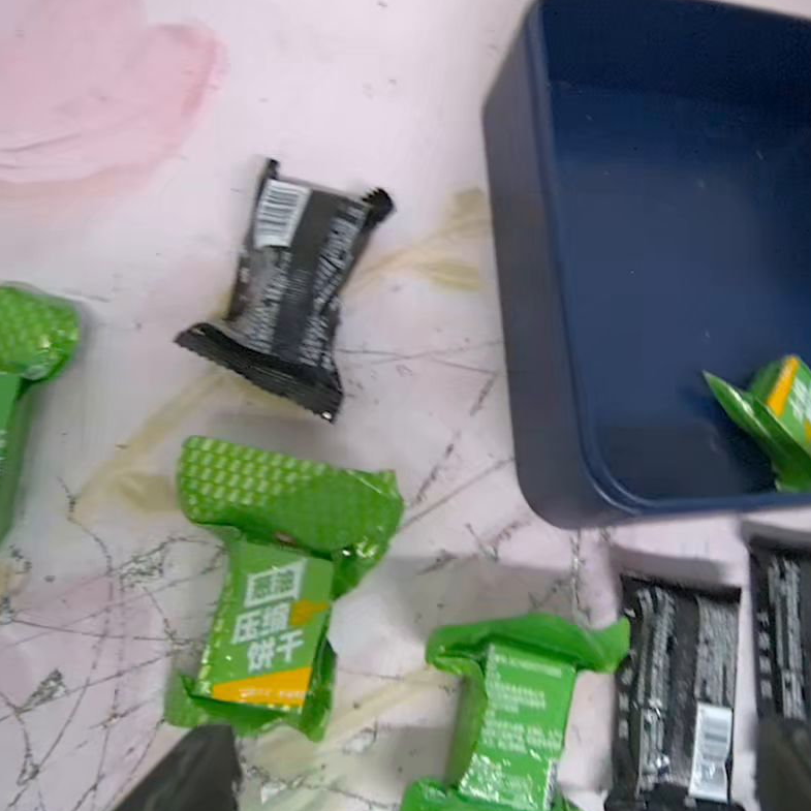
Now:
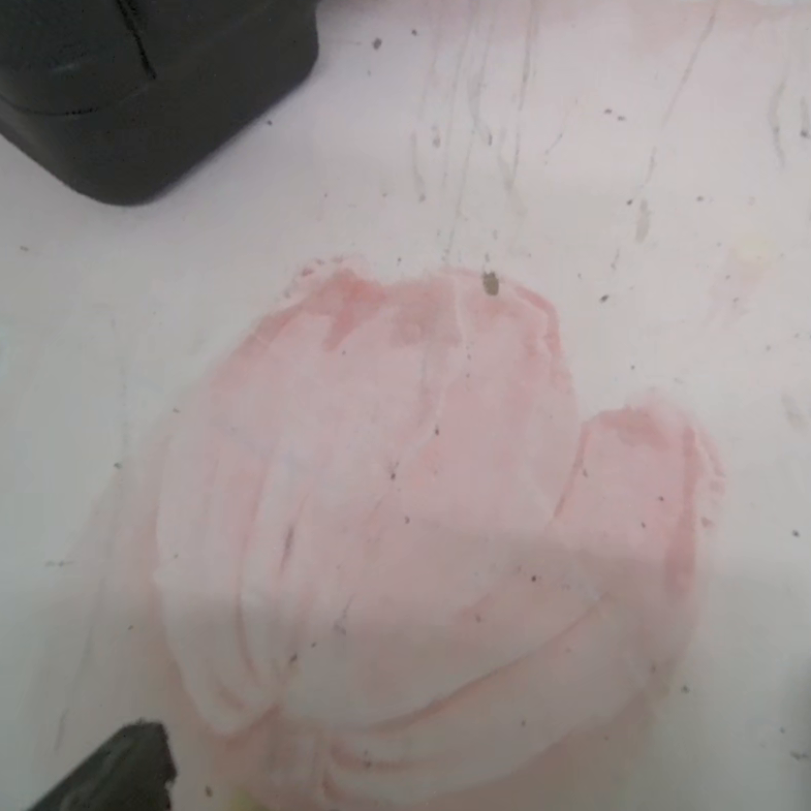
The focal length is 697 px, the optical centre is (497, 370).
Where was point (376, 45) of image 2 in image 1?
out of view
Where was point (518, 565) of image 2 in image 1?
[94, 90]
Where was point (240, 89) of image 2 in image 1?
out of view
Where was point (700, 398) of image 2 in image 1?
[226, 26]
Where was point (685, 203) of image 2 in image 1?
out of view
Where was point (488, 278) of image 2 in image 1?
out of view
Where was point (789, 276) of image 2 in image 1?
out of view
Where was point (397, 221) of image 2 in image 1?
out of view
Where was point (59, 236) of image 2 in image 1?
out of view
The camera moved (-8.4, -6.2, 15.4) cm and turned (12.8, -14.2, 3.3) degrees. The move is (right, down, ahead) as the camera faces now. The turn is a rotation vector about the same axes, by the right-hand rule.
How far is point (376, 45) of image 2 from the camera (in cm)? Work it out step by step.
In image 1: out of view, so can't triangulate
Estimated depth ≈ 20.4 cm
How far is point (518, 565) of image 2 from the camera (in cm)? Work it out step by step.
In image 1: (94, 90)
Lens distortion: small, but non-square pixels can throw off triangulation
Estimated depth ≈ 13.5 cm
